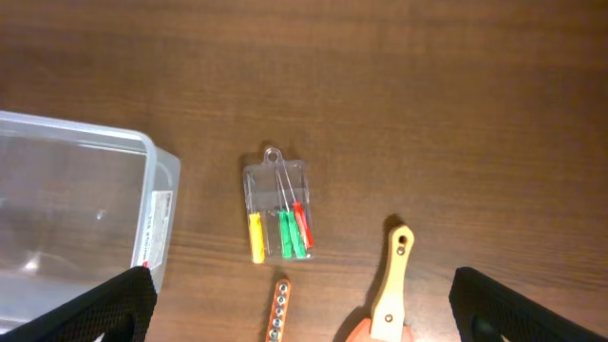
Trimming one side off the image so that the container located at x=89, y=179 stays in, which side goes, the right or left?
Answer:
right
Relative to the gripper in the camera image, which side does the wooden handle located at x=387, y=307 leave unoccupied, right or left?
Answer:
left
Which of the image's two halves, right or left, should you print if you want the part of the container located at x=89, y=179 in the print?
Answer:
left
